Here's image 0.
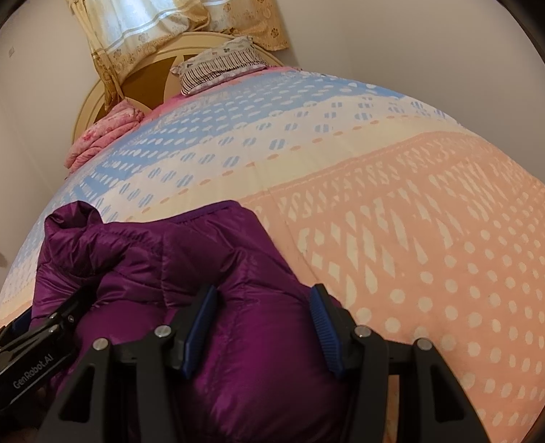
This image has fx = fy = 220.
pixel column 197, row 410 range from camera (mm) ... 52
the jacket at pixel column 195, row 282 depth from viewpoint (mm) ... 110
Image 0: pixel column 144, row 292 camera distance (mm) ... 101
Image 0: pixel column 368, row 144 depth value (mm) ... 239
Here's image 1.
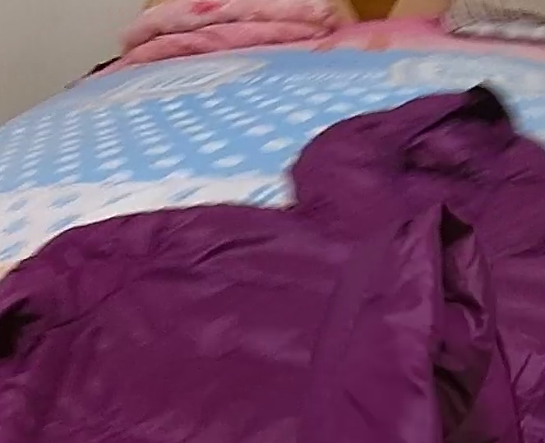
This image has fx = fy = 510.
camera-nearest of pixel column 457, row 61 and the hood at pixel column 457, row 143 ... hood at pixel column 457, row 143
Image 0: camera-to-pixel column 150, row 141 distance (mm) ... 543
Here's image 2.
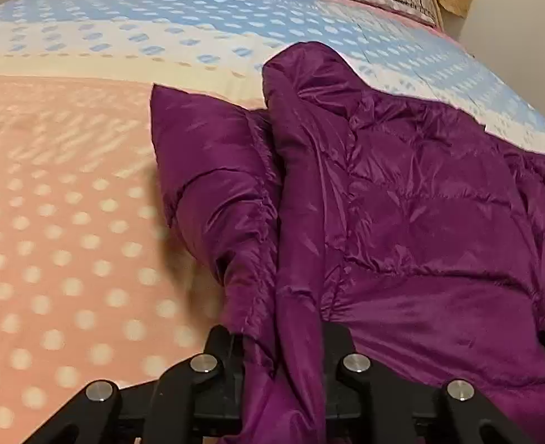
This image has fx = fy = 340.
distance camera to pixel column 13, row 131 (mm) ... 210
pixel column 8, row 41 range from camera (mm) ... 345
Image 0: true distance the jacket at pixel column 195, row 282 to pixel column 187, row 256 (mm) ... 14
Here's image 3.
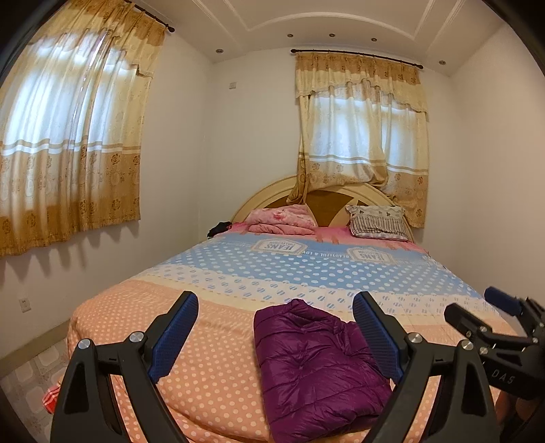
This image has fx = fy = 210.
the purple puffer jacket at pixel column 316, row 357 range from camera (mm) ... 329
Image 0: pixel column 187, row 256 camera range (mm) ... 110
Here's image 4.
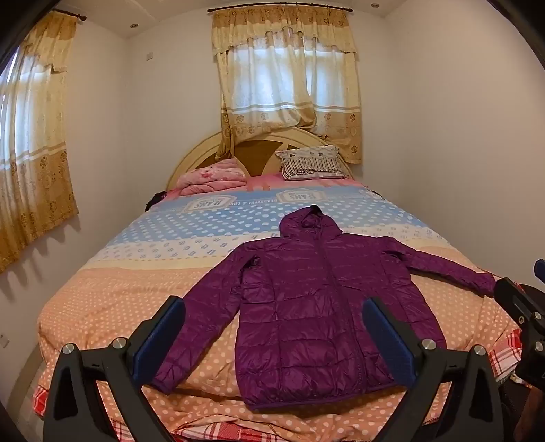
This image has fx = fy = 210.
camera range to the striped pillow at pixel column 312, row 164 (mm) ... 1799
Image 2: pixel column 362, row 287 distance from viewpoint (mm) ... 154
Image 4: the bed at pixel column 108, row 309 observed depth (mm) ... 417
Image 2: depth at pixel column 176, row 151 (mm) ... 161
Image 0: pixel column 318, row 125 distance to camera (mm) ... 310
